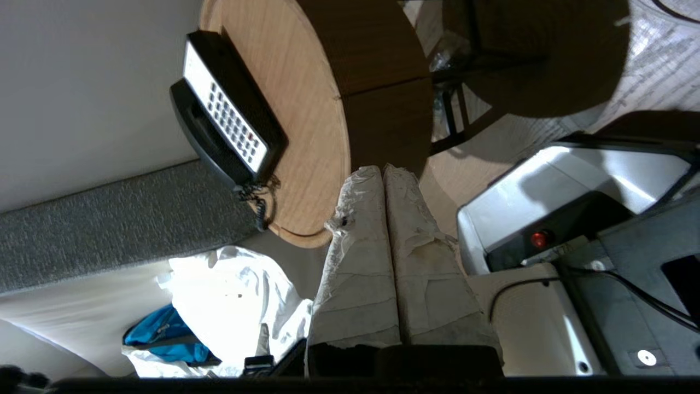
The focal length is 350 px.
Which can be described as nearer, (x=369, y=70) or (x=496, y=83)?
(x=369, y=70)

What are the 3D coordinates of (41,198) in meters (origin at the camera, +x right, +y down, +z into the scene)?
(-0.703, 0.002, 0.804)

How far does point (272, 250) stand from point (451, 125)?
2.018 feet

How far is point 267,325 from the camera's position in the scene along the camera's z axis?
0.874m

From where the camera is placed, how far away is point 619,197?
0.524m

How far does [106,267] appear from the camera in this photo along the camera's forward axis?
0.801m

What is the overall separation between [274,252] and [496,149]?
66.7cm

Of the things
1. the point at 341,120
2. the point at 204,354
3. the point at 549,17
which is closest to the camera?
the point at 341,120

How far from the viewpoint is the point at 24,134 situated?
2.101ft

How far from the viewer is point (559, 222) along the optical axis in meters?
0.606

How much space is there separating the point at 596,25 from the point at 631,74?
119mm

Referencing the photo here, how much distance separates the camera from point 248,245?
3.051 feet

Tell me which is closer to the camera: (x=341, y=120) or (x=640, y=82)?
(x=341, y=120)

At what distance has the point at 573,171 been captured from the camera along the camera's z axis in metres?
0.561

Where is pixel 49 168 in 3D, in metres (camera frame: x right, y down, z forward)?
(-0.629, -0.063, 0.738)

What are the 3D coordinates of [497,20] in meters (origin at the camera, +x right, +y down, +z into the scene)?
(0.357, -0.423, 0.830)

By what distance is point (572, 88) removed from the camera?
0.760 meters

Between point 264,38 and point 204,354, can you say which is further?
point 204,354

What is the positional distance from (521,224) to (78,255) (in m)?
0.945

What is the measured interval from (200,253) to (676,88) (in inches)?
41.72

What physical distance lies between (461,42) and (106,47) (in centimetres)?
79.5

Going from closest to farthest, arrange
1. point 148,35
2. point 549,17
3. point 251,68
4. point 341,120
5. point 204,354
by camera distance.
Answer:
point 341,120 → point 251,68 → point 148,35 → point 549,17 → point 204,354

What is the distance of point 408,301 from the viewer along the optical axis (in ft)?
0.249
